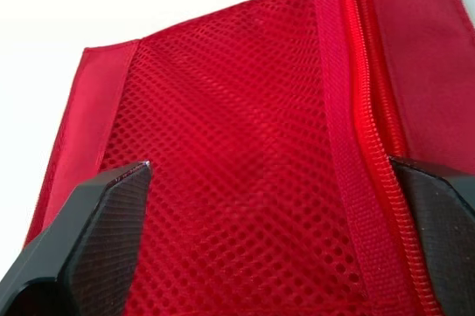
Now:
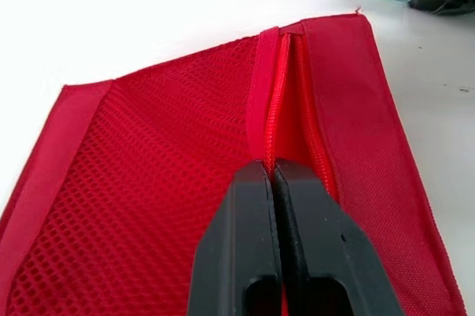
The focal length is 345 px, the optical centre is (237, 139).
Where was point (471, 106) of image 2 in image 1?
out of view
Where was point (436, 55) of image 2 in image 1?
out of view
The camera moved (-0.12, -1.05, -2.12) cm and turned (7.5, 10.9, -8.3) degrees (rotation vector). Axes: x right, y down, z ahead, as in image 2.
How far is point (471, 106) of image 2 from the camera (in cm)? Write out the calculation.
Match in image 1: out of view, so can't triangulate
Depth ≈ 16.7 cm
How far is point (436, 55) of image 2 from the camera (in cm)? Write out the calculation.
Match in image 1: out of view, so can't triangulate
Depth ≈ 19.3 cm
